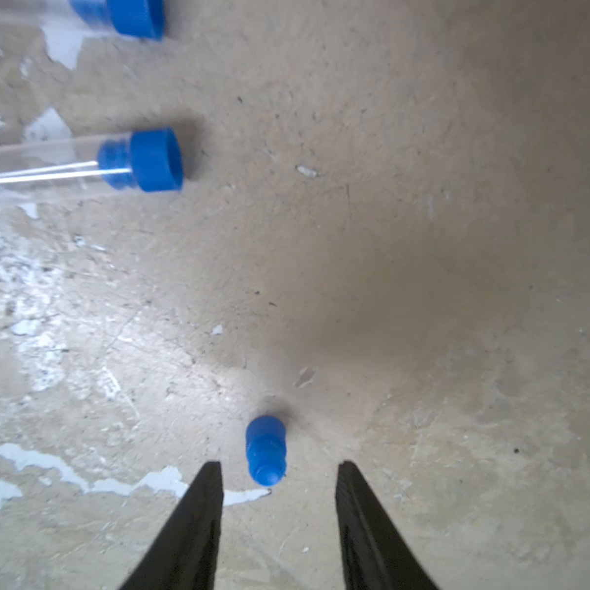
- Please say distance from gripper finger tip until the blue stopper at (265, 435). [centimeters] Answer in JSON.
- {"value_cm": 2.9}
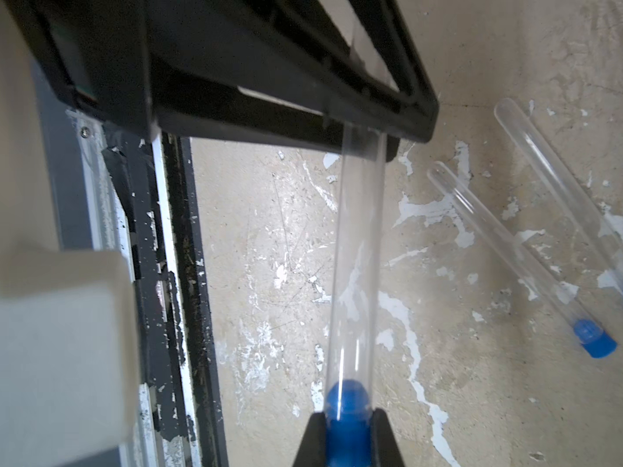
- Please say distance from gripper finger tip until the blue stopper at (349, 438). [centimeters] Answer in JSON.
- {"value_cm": 1.5}
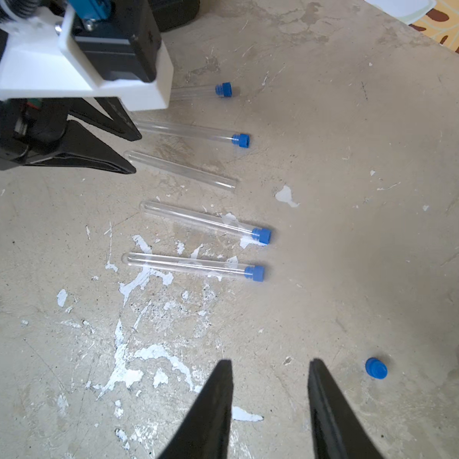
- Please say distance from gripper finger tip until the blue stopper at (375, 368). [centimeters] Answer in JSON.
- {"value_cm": 19.0}
